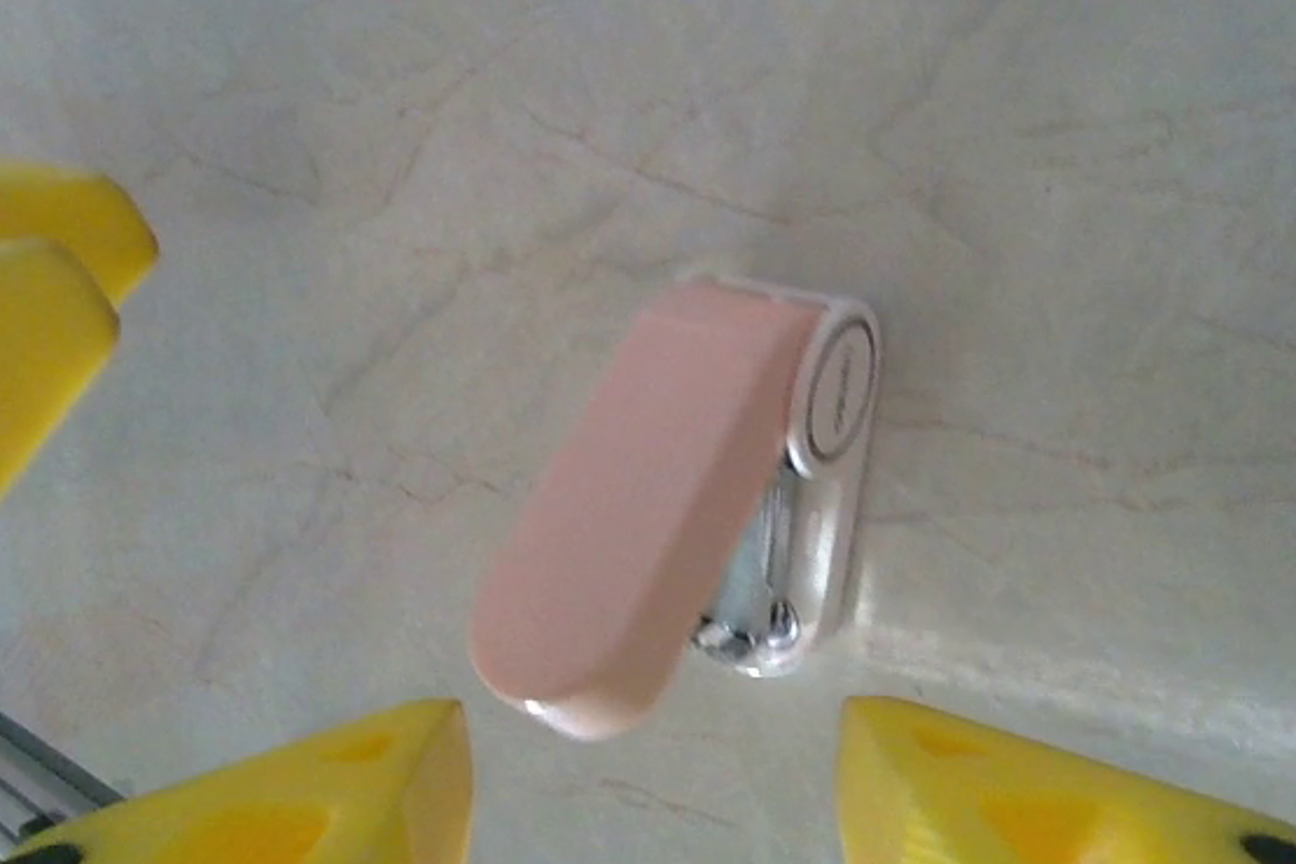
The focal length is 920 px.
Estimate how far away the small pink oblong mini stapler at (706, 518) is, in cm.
12.0
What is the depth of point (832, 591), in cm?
15.0
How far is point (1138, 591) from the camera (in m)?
0.124
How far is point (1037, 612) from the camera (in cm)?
13.2
